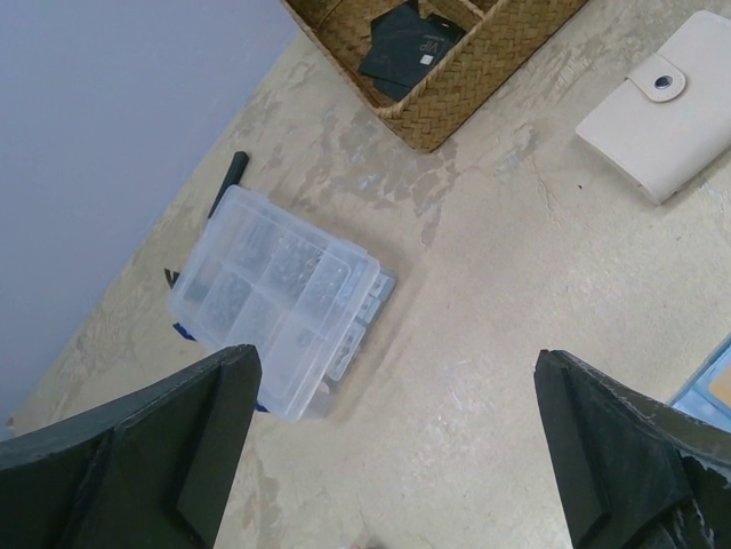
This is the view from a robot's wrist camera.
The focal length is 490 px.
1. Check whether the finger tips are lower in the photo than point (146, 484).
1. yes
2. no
2. no
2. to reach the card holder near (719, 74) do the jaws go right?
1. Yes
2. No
1. Yes
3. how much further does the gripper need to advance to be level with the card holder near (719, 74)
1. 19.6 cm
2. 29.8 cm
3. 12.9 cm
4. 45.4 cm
1. 19.6 cm
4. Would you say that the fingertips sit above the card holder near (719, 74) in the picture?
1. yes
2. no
2. no
